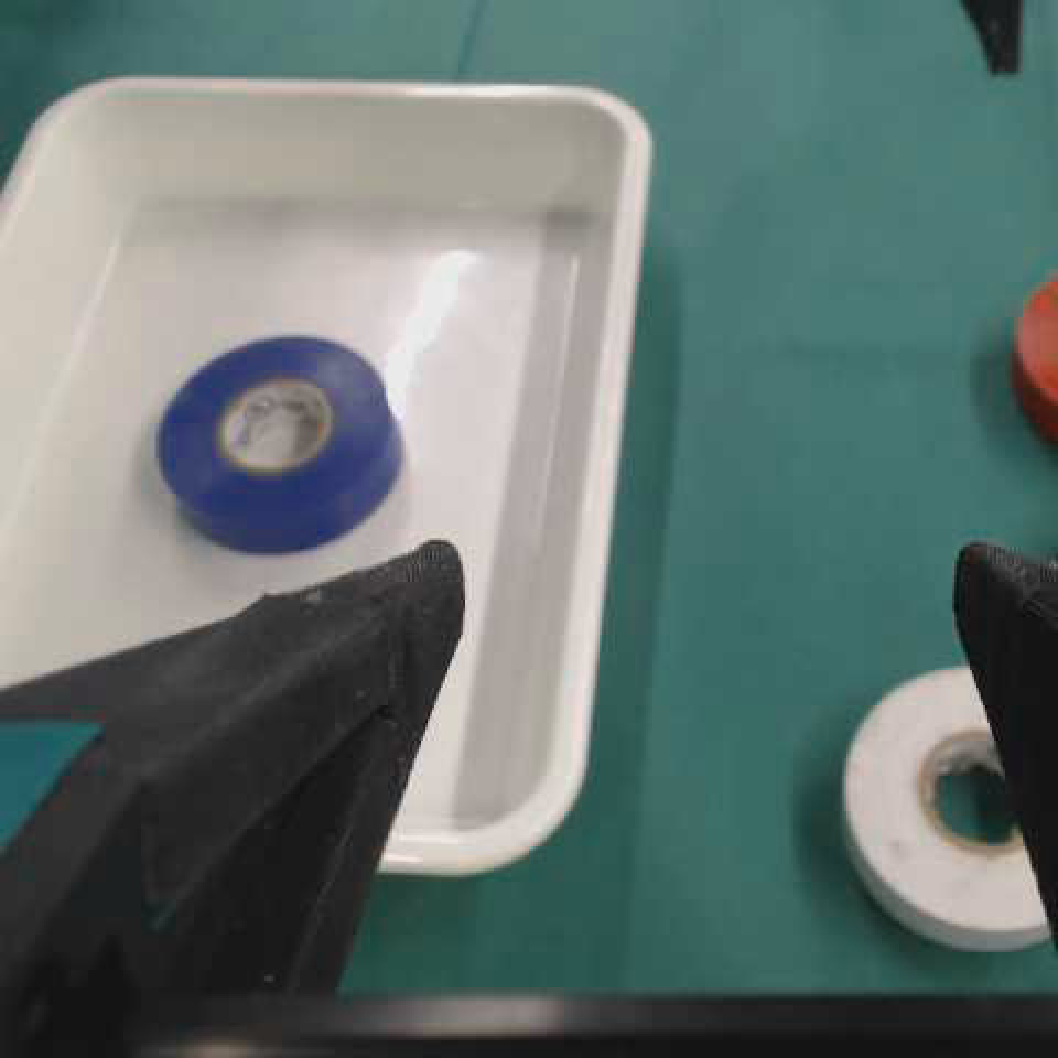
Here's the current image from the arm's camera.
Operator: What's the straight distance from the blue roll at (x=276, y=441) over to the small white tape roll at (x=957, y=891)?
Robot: Straight line: 10.3 in.
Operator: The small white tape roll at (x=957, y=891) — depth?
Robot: The small white tape roll at (x=957, y=891) sits about 14.7 in away.
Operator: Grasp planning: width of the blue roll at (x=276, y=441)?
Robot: It measures about 2.8 in.
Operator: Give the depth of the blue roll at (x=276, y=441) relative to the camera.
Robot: Somewhere near 18.4 in.
